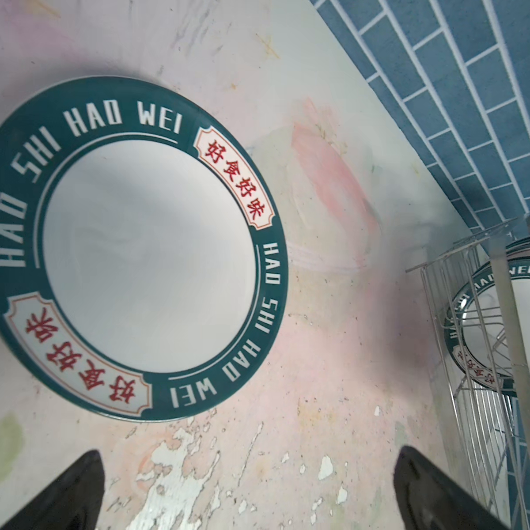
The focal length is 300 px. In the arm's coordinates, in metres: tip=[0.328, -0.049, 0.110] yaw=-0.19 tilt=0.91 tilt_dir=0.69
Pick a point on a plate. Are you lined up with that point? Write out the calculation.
Plate: pixel (127, 240)
Where the gripper would land if it went straight down: (148, 420)
Error right in the picture ~ -0.010 m
Error up in the picture ~ 0.094 m
Picture right, in the arm's axes = (cos(yaw), sin(yaw)) = (cos(-0.19), sin(-0.19)) = (0.982, -0.189)
Picture up, in the arm's axes = (-sin(yaw), cos(yaw)) = (0.189, 0.982)
Move = error right * picture right + error up * picture up = -0.010 * (0.982, -0.189) + 0.094 * (0.189, 0.982) = (0.008, 0.094) m
Target = tip + move = (0.328, -0.049) + (0.008, 0.094) = (0.336, 0.045) m
Distance to move = sqrt(0.008**2 + 0.094**2) = 0.094 m
Lined up (within 0.02 m)? 0.094 >= 0.02, so no
